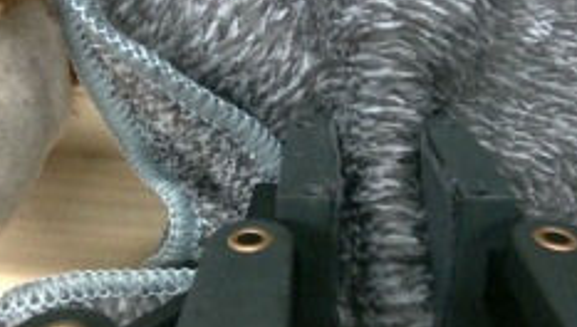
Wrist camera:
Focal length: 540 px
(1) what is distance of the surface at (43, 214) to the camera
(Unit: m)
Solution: 0.157 m or so.
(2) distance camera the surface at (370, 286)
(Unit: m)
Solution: Maybe 0.087 m.
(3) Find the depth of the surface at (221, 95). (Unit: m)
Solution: It's roughly 0.104 m from the lens.
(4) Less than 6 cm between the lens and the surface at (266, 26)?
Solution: No
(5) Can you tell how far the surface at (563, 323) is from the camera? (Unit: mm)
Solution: Depth: 55 mm.
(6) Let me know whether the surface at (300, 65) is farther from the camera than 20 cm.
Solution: No
